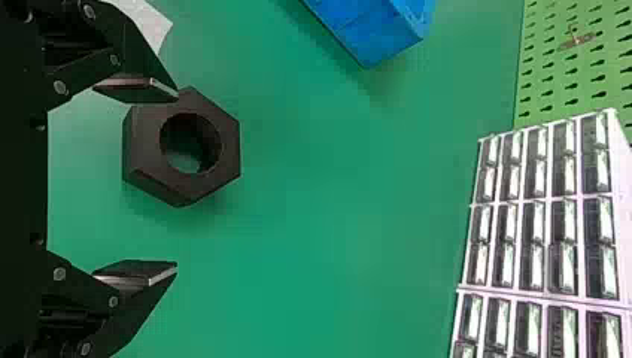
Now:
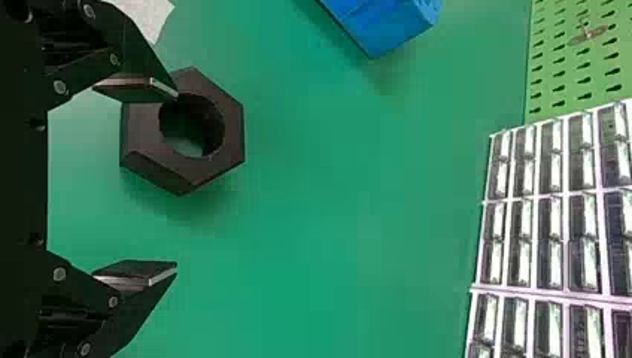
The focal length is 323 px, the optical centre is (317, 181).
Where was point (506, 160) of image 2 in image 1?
[493, 164]
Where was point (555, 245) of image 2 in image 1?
[537, 248]
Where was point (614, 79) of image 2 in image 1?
[600, 86]
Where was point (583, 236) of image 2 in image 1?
[563, 240]
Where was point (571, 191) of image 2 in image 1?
[554, 197]
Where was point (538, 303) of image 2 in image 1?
[520, 304]
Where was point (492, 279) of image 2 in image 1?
[478, 280]
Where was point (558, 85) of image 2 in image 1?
[546, 90]
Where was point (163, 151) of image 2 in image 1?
[164, 169]
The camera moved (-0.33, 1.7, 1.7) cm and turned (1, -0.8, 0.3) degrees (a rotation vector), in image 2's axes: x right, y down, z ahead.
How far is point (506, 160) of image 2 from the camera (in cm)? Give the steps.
In image 1: (493, 164)
Lens distortion: small
Without the rotation = (493, 164) rotated by (-1, 0.8, -0.3) degrees = (499, 169)
Disparity in y = 169 - 160 = 9 px, too small to triangulate
Estimated depth: about 61.4 cm
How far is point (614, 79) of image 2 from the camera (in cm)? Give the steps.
In image 1: (600, 86)
Lens distortion: small
Without the rotation = (600, 86) rotated by (-1, 0.8, -0.3) degrees = (606, 89)
Disparity in y = 89 - 79 = 10 px
Pixels from centre = 89 - 181 = -92 px
Depth = (focal length * move down - pixels from centre * move ahead) / disparity = (323 * 1.7 - (-92) * 1.7) / 10 = (549.1 - (-156.4)) / 10 = 705.5 / 10 = 70.5 cm
